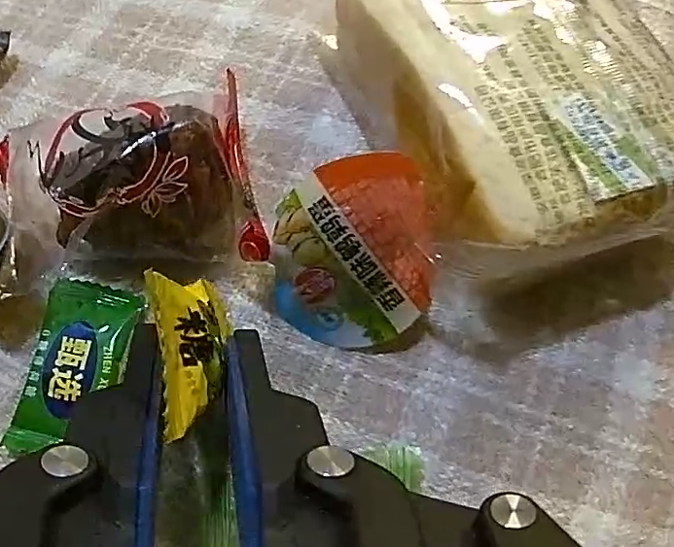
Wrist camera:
The spot at pixel (112, 382) is more remote from the camera than the spot at pixel (77, 537) by 5.9cm.
Looking through the camera, the spot at pixel (46, 96) is about 17.1cm away.
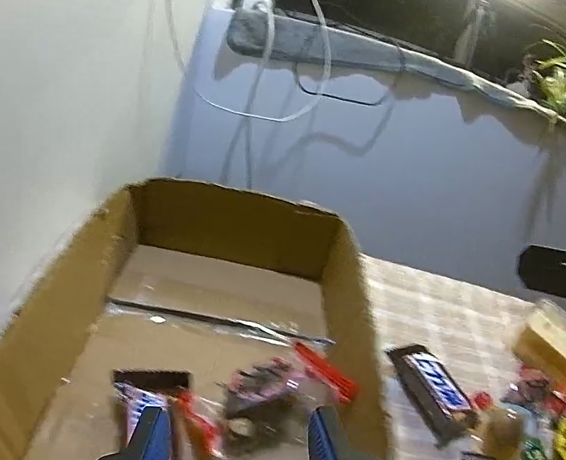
The spot at pixel (318, 145) is more remote from the camera than the spot at pixel (145, 434) by 68.4cm.
Looking through the camera, the spot at pixel (89, 115) is about 35.9cm away.
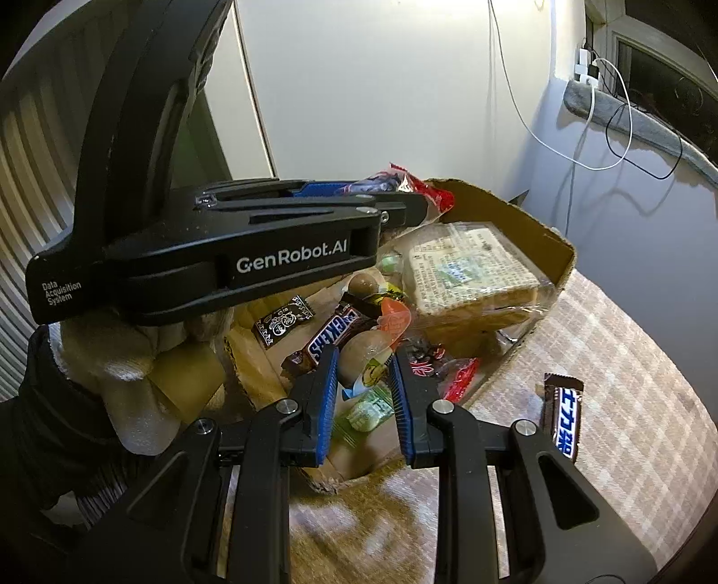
The spot at pixel (551, 106) is more remote from the camera than the spot at pixel (468, 347) by 24.8cm.
Looking through the camera, the spot at pixel (413, 421) is about 7.2cm away.
